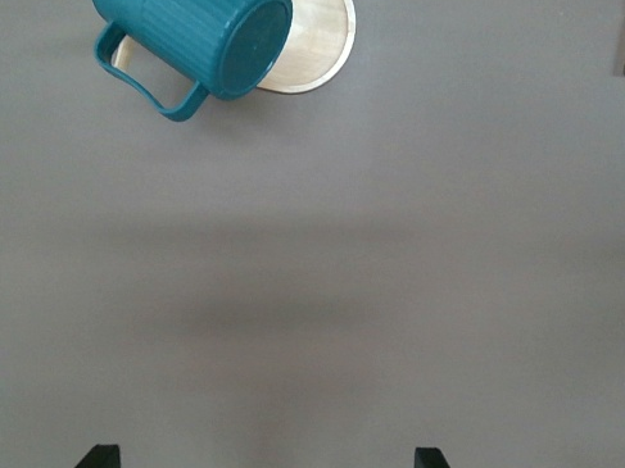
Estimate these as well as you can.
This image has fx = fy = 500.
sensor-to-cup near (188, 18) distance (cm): 29.0
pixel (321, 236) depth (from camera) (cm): 59.3
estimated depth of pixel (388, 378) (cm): 64.5
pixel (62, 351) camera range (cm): 60.3
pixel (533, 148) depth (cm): 58.7
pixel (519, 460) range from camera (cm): 69.1
